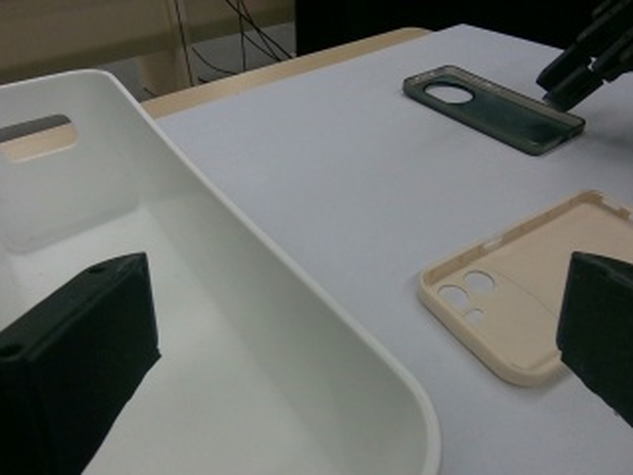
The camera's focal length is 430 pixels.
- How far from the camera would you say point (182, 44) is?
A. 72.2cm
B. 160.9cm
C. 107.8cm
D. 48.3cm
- B
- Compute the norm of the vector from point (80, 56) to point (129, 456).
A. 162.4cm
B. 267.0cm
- A
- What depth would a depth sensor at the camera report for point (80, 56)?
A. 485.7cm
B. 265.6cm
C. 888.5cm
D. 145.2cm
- D
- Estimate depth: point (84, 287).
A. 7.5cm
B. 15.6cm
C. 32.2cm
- A
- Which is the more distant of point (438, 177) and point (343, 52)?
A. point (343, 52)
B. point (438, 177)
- A
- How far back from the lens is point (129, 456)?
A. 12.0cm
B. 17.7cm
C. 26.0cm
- B
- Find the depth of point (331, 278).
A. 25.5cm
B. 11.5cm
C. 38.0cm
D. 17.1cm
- A
